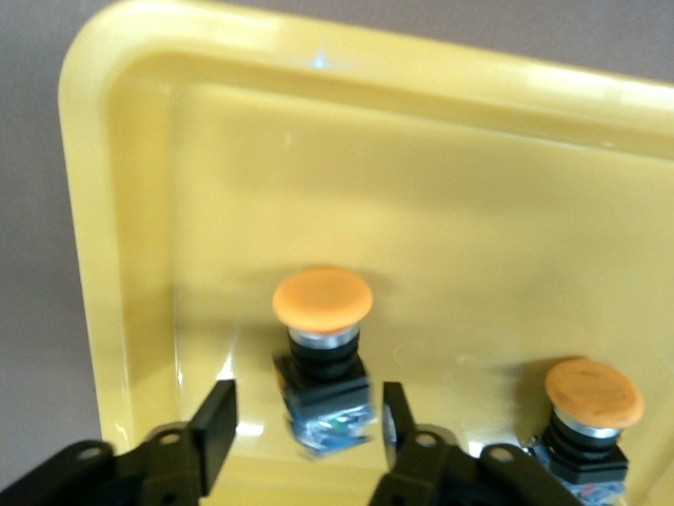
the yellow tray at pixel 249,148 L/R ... left
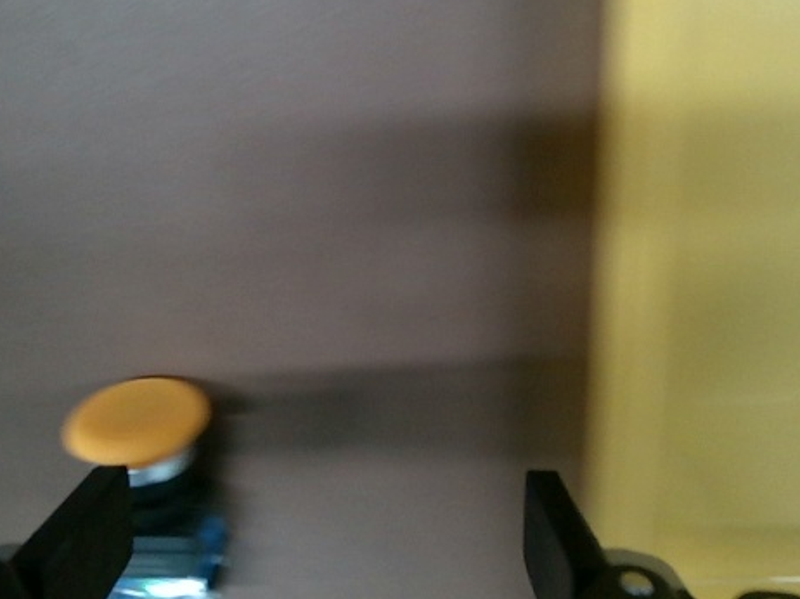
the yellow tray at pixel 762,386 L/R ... right
